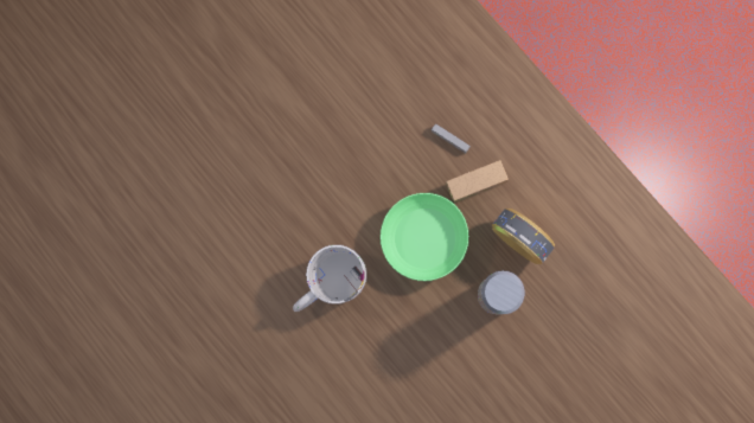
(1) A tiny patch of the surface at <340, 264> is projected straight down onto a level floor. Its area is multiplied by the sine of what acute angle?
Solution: Roughly 90 deg
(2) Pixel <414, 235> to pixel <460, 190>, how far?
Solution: Roughly 90 mm
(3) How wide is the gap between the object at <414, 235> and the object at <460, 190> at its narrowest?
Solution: Roughly 5 mm
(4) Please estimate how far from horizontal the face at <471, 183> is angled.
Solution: Roughly 0 deg
